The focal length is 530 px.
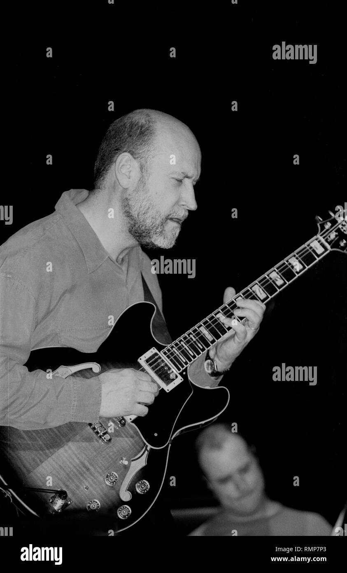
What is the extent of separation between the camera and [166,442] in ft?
5.15

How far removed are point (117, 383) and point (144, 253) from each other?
41 centimetres

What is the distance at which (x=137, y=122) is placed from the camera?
1677 millimetres

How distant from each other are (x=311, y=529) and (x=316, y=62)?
5.08ft

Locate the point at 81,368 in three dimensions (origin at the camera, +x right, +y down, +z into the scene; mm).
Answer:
(-265, 235, 1530)

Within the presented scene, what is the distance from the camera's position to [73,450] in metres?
1.53

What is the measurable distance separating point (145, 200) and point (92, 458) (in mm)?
776

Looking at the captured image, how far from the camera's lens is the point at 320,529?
5.57 ft

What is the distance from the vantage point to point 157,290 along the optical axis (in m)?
1.67

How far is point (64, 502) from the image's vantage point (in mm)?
1545

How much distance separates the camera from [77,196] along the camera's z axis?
1652 millimetres

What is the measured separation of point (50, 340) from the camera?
1.54 m

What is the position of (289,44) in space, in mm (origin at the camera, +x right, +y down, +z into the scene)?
(398, -824, 1815)

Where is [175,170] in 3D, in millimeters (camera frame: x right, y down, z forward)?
(8, -359, 1646)

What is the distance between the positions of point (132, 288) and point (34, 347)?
1.12 feet

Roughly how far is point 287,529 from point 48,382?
885 mm

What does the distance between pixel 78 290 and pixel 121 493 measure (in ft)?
1.98

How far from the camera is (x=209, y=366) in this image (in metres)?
1.62
